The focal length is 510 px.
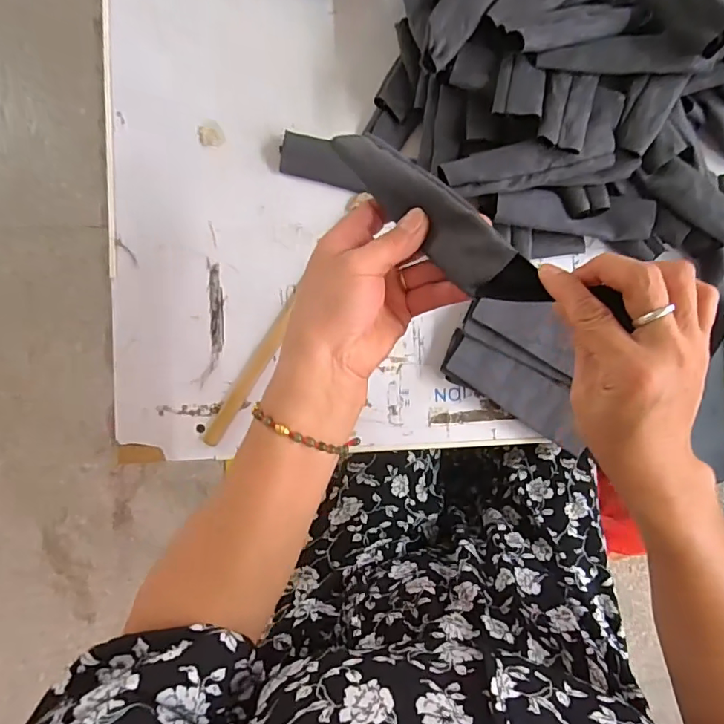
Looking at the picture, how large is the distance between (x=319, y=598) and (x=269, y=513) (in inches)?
6.83

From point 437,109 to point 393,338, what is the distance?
264 millimetres

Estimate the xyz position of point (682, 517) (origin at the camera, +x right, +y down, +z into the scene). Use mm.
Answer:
(186, 90, 263)

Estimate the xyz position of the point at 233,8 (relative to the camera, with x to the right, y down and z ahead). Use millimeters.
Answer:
(-113, -327, 549)

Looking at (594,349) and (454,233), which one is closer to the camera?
(594,349)

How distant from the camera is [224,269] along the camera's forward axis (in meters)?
0.504

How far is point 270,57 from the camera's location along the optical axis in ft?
1.779

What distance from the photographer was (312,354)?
0.312 metres

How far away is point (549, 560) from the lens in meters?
0.495

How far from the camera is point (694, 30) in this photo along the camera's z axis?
41.2 cm

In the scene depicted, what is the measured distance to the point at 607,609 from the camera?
49.4cm

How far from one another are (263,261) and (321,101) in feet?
0.545

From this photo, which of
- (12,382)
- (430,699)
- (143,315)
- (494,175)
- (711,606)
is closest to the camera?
(430,699)

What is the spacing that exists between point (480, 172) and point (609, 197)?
4.85 inches

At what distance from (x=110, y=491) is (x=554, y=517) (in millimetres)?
1098

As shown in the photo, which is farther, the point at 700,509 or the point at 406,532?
the point at 406,532

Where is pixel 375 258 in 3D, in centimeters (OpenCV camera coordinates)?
(1.1, -6.1, 32.0)

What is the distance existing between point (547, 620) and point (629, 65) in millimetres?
470

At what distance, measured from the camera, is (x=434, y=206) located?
1.083 ft

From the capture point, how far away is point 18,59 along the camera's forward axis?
1.453m

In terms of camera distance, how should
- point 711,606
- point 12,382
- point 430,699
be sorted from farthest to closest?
point 12,382
point 711,606
point 430,699

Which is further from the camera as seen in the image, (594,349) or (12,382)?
(12,382)

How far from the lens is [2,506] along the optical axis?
1.321m
